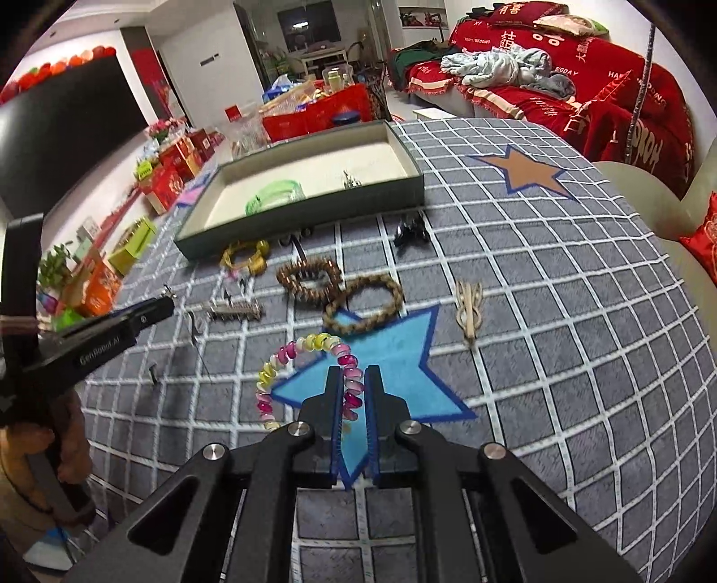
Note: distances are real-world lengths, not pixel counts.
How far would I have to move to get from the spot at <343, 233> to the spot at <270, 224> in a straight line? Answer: 7.9 cm.
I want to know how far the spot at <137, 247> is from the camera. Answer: 137.2 cm.
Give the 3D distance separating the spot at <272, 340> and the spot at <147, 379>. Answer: 14.4 cm.
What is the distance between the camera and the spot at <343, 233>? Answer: 26.3 cm.
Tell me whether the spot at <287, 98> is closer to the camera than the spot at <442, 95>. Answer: Yes.
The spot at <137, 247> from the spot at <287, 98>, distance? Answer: 132.5 cm.
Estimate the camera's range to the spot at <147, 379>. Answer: 20.7 cm.
